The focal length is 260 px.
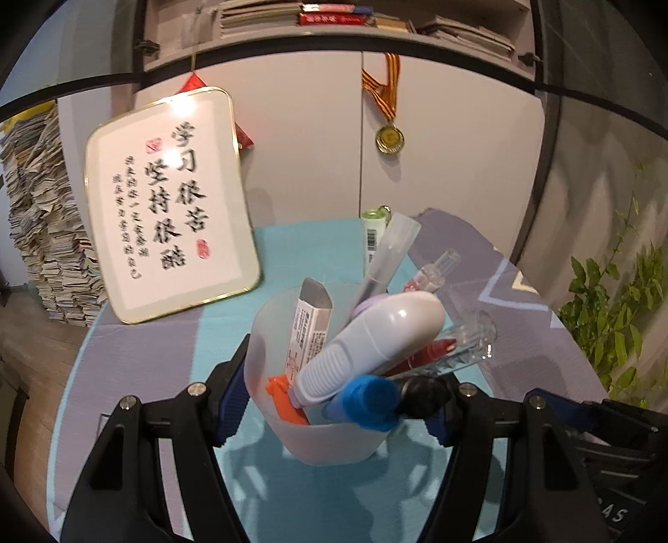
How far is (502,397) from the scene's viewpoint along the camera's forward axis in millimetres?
164

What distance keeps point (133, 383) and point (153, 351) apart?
41 millimetres

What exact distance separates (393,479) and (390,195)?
558 millimetres

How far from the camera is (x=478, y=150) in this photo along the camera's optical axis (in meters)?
0.510

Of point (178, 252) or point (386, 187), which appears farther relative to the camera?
point (386, 187)

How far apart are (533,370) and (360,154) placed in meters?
0.501

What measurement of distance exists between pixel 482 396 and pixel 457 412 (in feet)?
0.036

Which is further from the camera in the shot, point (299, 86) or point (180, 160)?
point (299, 86)

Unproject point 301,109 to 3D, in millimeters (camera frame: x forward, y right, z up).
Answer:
(438, -68, 329)

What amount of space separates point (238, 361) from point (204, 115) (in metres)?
0.263

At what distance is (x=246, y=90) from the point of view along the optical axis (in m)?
0.396

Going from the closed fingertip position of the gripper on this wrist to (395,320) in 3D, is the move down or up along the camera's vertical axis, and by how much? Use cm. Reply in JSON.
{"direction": "up", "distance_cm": 2.4}

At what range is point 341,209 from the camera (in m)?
0.586

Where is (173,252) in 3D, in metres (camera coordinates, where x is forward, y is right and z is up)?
(0.231, -0.171, 0.022)

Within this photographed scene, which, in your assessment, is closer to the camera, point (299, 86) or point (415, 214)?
point (299, 86)

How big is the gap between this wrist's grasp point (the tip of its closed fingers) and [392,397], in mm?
72

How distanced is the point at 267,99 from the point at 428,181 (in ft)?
1.342

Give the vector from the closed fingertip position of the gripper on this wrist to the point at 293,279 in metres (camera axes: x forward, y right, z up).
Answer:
(0.158, -0.047, 0.027)

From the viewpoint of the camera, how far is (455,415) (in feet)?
0.225

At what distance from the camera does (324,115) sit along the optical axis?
45.1 cm

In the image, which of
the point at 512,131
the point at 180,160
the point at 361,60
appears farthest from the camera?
the point at 512,131

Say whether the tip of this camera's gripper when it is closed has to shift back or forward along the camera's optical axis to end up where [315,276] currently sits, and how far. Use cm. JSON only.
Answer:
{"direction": "forward", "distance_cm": 16.3}

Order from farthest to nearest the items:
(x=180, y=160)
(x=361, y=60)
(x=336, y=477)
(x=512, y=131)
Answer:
(x=512, y=131) → (x=361, y=60) → (x=180, y=160) → (x=336, y=477)

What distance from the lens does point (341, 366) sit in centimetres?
6.5

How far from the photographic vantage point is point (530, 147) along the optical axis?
497mm

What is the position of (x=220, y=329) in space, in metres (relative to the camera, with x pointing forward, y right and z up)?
(0.228, -0.112, -0.056)

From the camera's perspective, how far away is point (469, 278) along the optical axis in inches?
11.30
